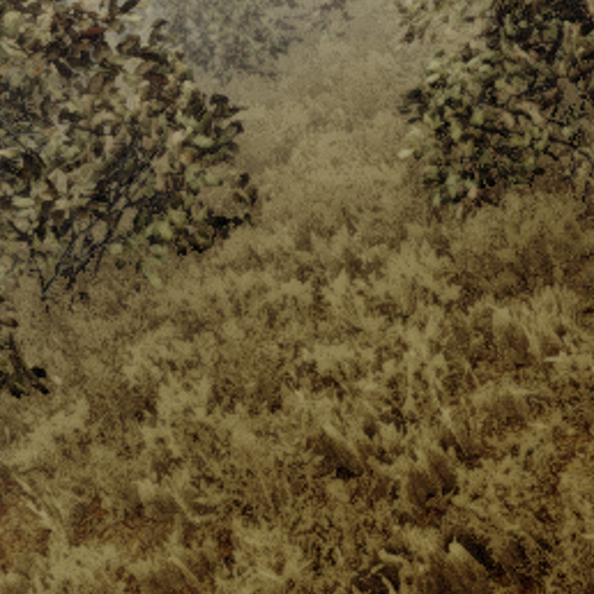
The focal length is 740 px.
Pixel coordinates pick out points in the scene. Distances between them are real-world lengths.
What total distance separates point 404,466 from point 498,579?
0.66 meters

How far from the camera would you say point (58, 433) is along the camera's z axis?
4.80 metres

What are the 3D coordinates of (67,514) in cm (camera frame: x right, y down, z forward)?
(-139, 127, 460)

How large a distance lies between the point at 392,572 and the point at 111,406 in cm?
226

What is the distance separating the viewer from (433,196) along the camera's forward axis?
5255mm

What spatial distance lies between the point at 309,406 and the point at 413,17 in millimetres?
3336

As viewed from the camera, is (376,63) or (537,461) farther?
(376,63)

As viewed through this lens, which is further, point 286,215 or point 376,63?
point 376,63

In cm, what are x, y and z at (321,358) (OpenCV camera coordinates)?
(13, 34, 464)

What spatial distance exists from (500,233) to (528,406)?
1346 mm

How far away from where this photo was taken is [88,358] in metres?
5.38

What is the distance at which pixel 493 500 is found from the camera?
143 inches

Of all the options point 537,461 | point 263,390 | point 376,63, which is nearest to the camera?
point 537,461

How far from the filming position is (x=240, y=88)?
10.5m

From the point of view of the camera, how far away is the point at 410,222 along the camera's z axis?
5.90 metres

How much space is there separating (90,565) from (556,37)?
4.28 metres

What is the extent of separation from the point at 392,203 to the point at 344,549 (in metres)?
2.98

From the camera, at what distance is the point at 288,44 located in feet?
38.4

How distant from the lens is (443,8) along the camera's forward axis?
204 inches

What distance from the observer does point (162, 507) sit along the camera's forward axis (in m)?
4.53

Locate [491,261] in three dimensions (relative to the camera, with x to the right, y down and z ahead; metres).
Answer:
(1.32, -0.28, 5.14)

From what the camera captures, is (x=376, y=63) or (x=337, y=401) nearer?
(x=337, y=401)

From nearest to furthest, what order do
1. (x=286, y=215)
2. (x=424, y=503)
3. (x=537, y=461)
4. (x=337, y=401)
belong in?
(x=537, y=461), (x=424, y=503), (x=337, y=401), (x=286, y=215)
